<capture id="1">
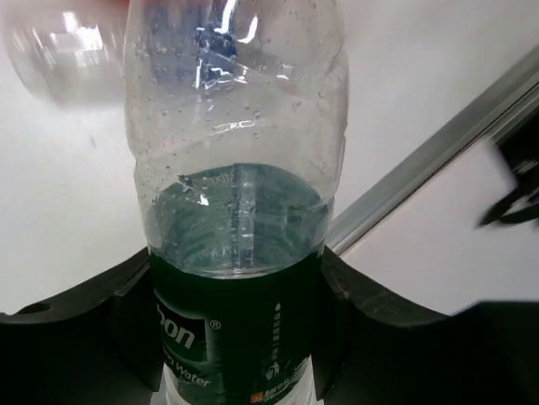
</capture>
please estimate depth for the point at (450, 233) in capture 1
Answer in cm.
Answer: 40.6
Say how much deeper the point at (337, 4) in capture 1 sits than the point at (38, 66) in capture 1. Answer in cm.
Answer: 6.0
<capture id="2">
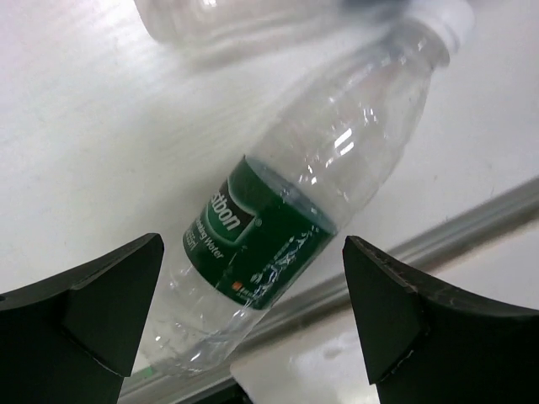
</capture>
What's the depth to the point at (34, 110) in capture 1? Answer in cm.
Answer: 31.0
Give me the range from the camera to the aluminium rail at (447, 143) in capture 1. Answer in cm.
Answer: 40.8
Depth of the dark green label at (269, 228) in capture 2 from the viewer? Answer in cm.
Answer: 14.1
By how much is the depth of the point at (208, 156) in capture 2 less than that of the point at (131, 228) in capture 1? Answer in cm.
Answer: 14.6
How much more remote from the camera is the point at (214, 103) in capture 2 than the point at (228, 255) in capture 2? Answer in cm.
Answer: 3.3
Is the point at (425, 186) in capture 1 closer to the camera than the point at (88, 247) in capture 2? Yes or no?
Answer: No.
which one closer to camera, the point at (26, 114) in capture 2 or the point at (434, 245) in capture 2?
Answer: point at (26, 114) in capture 2
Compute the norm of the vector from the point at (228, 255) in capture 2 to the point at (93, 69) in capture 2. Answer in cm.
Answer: 11.8
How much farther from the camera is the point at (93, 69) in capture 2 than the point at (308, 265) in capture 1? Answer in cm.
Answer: 6.4
